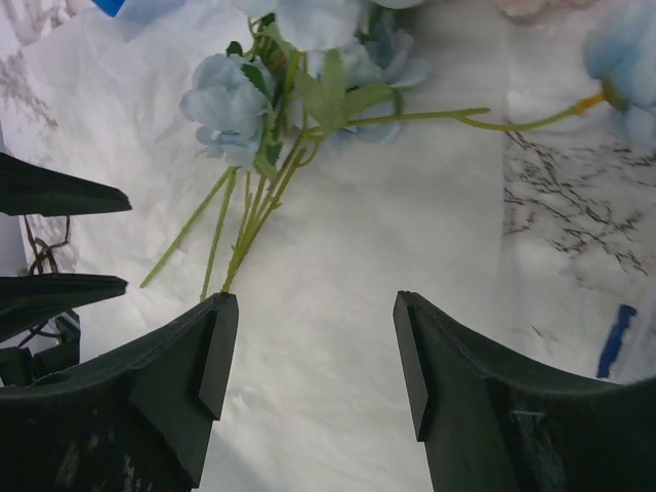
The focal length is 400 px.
pixel (351, 153) depth value (metres): 0.26
camera range to pixel (560, 109) (metres): 0.19
camera range to pixel (261, 299) (metres): 0.35
range to pixel (347, 327) (metres): 0.30
measured depth of pixel (340, 383) (metres): 0.32
